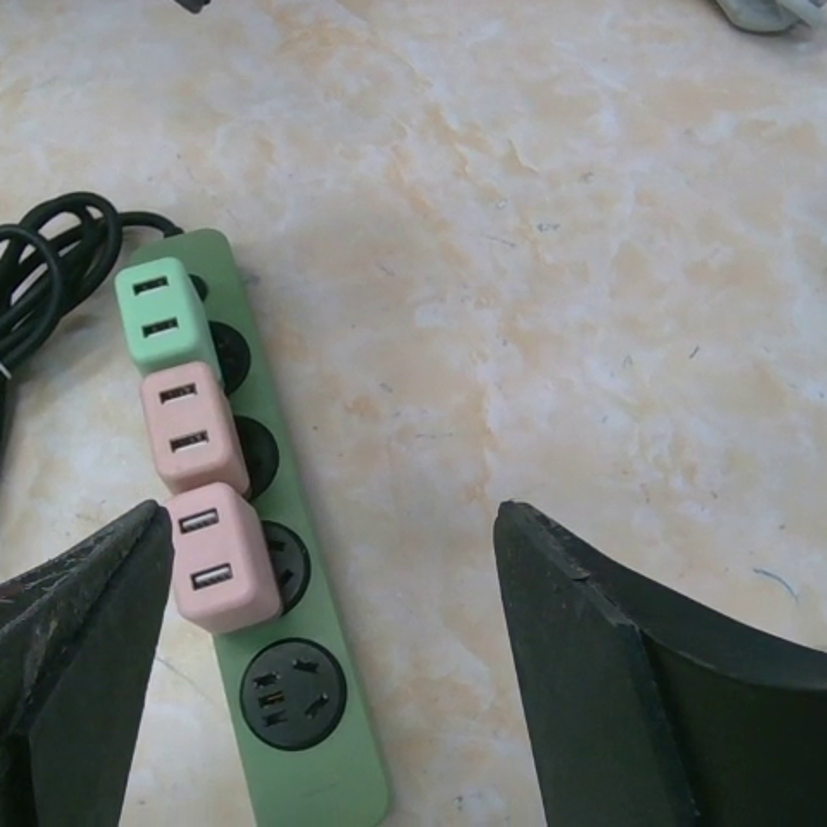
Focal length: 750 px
Input: If the gripper were moved 0.06 metres forward, would its fingertips stop short of the pink plug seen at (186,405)? Write 1 for yes and 0 for no.
Output: 1
Input: Should the gripper translate right or left in the image frame to increase separation from the pink plug?
Output: right
Input: Vertical direction only, in the image: which way is the pink plug from the green power strip, up or down?
Output: up
Input: For the green power strip to come in line with the fixed gripper, does it have to move right? Write 1 for yes and 0 for no.
Output: 1
